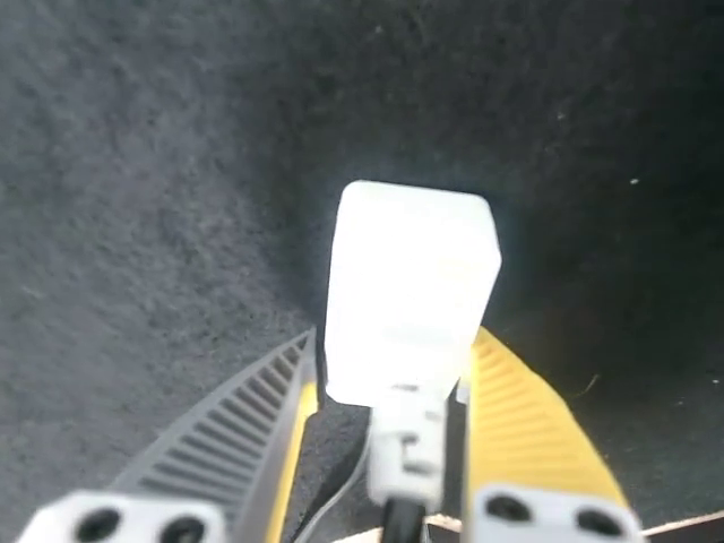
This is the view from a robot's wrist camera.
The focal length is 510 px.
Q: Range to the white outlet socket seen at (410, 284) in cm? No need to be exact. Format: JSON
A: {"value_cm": 10}
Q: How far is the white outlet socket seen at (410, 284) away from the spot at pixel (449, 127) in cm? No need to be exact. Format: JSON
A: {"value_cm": 3}
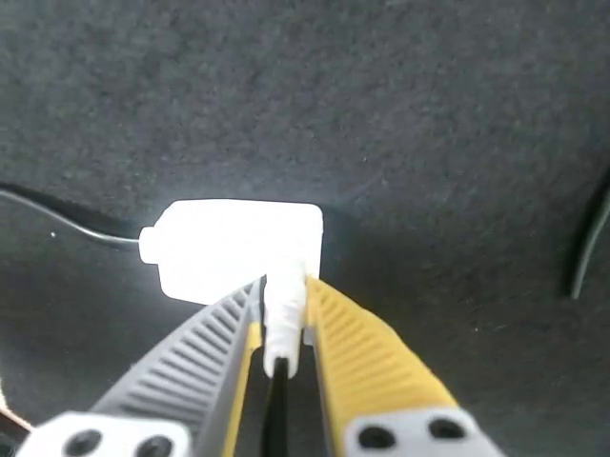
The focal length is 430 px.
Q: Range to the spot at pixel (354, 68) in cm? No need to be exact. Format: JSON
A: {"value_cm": 10}
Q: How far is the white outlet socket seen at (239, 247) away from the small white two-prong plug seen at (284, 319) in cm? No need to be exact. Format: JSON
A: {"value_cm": 3}
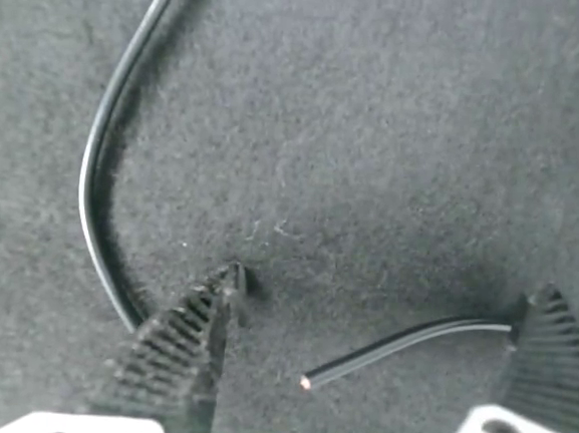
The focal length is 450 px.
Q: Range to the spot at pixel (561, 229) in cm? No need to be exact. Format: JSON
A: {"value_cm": 12}
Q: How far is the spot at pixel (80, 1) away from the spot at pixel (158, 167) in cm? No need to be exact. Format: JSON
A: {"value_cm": 4}
